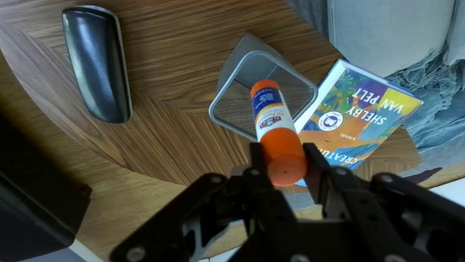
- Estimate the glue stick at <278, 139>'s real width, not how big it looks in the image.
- I'd put it at 0.025 metres.
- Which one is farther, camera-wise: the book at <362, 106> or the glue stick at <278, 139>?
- I'd go with the book.
